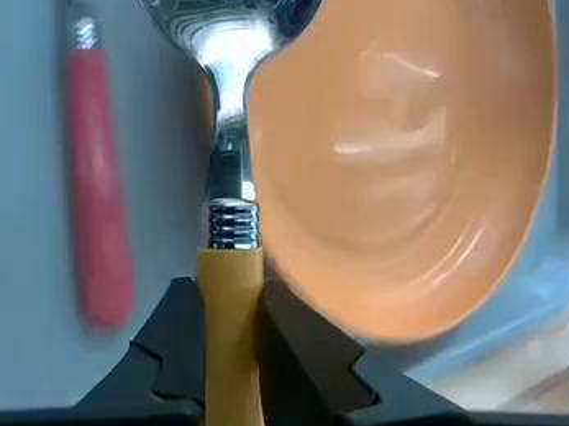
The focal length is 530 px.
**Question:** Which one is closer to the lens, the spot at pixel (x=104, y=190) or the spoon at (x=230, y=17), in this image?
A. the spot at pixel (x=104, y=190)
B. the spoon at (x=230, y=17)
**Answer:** B

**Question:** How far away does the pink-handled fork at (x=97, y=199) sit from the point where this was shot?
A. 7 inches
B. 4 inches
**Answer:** A

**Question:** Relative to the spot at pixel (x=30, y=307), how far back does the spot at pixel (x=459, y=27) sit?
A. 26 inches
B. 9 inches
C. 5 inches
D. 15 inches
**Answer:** C

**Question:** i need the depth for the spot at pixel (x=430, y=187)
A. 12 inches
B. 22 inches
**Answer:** A

